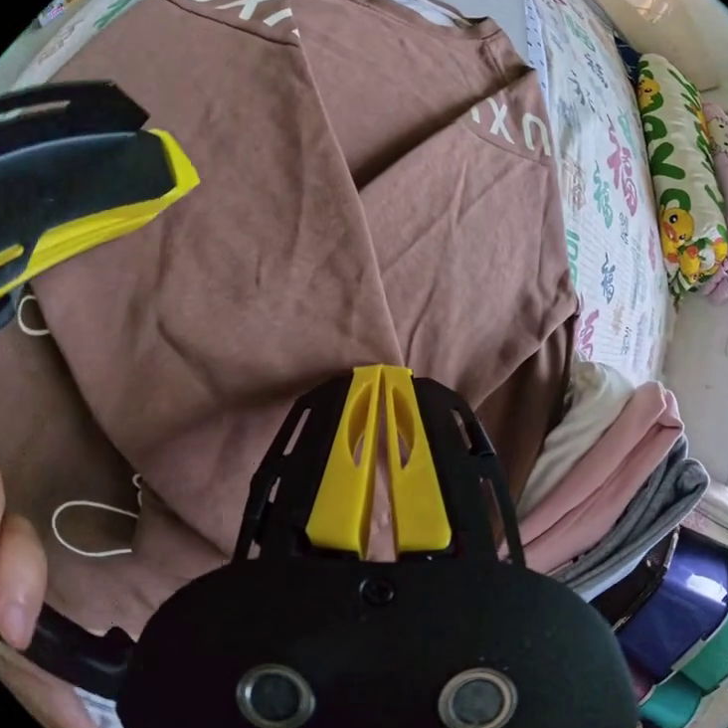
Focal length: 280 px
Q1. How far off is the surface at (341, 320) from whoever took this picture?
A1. 6.1 inches.

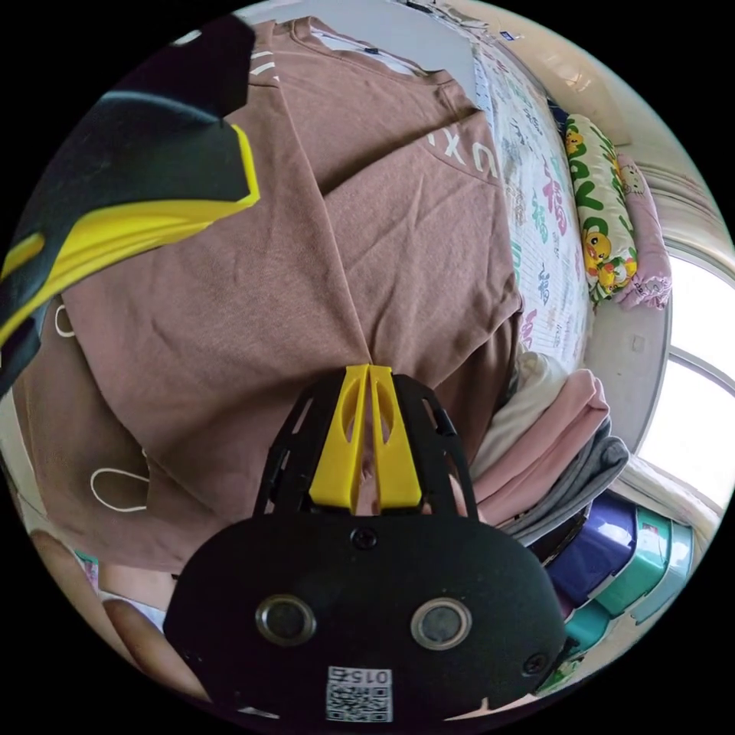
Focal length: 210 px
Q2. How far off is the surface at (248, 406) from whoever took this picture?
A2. 4.9 inches.

